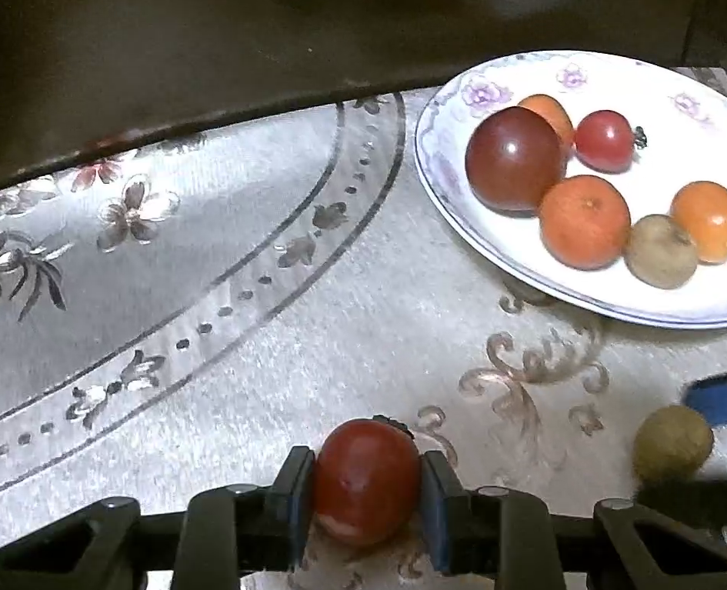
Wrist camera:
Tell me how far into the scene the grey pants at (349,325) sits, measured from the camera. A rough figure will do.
I can't see the grey pants here.
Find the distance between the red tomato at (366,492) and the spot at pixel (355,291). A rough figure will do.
10 centimetres
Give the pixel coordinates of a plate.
(701,135)
